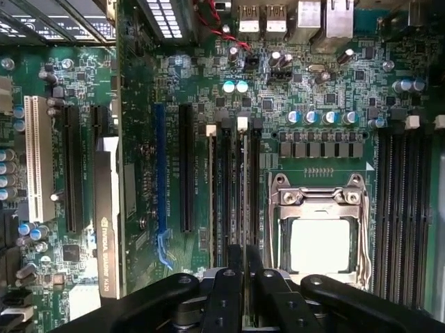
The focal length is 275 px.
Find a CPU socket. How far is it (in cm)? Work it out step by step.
Pixel: (319, 239)
Edge pixels: (269, 231), (368, 231)
Size in the image = 368 - 269 = 99 px
Real size ≈ 7.2 cm
Depth = focal length · real size / size in the image = 275 · 7.2 / 99 = 20.0 cm
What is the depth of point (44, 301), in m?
0.203
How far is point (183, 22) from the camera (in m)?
0.159
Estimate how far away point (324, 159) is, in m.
0.198
